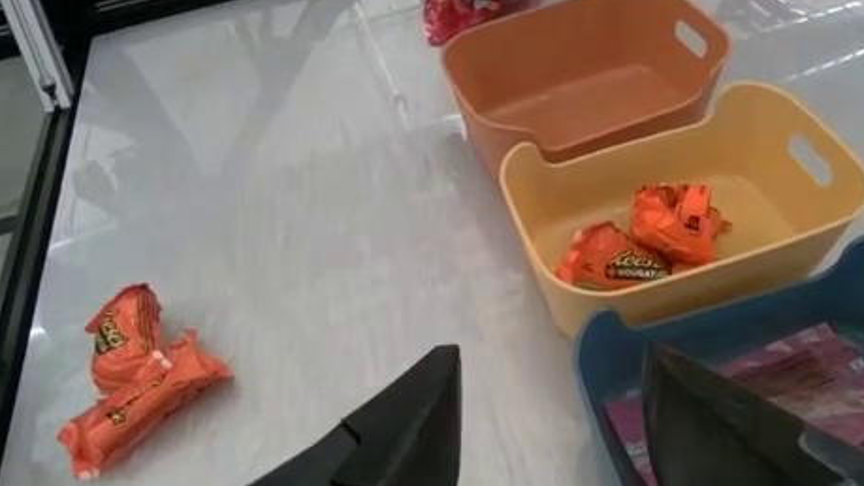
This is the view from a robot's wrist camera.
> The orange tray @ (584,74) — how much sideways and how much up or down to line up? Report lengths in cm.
4.3 to the right; 3.6 up
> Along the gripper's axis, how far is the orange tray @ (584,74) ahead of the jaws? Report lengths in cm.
34.1
